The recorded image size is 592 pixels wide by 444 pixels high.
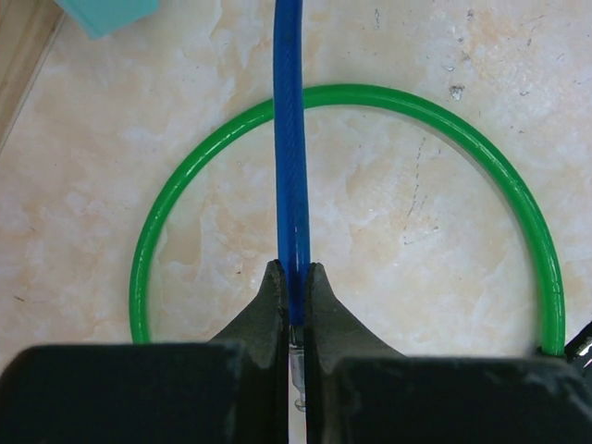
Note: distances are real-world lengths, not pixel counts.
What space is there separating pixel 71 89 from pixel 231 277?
163 mm

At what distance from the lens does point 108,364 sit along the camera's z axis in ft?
0.11

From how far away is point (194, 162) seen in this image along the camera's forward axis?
10.06 inches

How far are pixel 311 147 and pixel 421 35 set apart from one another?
9.2 centimetres

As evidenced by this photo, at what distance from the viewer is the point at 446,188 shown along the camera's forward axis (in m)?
0.25

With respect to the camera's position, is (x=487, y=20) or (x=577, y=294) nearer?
(x=487, y=20)

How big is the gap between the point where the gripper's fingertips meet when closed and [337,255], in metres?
0.12

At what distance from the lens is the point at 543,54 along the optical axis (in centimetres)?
23.0

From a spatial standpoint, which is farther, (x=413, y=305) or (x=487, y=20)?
(x=413, y=305)

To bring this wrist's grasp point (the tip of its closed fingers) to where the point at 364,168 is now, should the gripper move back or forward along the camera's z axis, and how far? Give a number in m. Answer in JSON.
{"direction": "forward", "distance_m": 0.104}

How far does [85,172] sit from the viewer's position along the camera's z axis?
27.2cm

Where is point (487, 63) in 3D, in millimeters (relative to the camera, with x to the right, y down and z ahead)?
(114, -94, 234)

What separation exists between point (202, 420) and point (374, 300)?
9.73 inches

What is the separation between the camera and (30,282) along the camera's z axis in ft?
0.96

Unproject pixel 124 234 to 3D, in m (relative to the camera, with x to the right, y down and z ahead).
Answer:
(-0.119, 0.009, 0.278)

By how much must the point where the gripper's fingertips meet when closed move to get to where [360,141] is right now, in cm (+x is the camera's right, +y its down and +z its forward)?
(3.9, -7.0, 10.1)

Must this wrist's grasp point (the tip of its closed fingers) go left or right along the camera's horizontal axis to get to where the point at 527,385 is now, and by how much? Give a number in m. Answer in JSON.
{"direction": "right", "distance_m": 0.018}

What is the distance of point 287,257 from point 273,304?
3.5 cm

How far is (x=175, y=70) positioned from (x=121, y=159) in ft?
0.23

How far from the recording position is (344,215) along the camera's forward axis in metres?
0.26

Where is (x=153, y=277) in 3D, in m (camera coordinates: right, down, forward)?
(-0.101, 0.039, 0.282)

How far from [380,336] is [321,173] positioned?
118 mm

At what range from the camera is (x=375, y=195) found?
255 mm

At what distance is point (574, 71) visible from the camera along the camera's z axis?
23.0 cm
